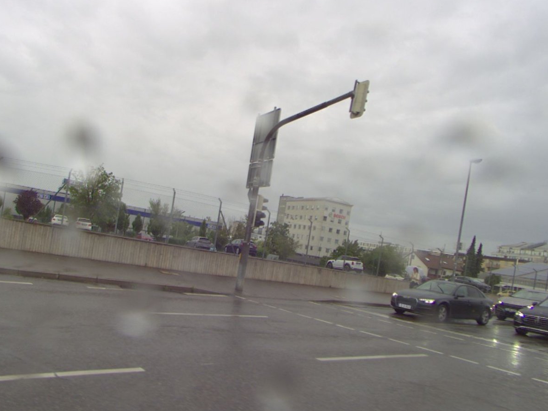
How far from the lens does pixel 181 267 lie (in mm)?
17193

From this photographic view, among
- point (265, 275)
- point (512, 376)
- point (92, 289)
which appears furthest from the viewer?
point (265, 275)

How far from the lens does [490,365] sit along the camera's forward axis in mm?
8900

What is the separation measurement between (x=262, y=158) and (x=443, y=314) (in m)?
8.11

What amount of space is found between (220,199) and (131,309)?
400 inches

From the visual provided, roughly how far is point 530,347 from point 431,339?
340cm

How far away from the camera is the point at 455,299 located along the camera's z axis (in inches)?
660

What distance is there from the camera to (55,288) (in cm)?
988

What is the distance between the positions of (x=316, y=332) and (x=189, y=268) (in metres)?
8.92

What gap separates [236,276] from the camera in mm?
18611

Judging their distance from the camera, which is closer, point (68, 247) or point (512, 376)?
point (512, 376)

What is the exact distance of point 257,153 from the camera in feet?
55.7

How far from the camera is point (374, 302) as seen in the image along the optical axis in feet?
62.5

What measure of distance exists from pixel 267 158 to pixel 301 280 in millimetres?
6966

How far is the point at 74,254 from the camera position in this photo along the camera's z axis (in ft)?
51.5

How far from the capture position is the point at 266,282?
62.9 ft

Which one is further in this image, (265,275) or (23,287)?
(265,275)

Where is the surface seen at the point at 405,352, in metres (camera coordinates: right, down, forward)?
(2.45, 2.66, 8.74)

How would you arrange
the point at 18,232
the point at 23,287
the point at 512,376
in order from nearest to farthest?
the point at 512,376
the point at 23,287
the point at 18,232

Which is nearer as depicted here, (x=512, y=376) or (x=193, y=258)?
(x=512, y=376)

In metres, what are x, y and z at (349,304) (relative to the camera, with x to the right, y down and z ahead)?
(2.85, 3.66, 17.73)

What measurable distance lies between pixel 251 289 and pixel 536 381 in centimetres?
999

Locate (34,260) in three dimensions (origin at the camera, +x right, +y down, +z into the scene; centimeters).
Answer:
(-752, 163, 1348)
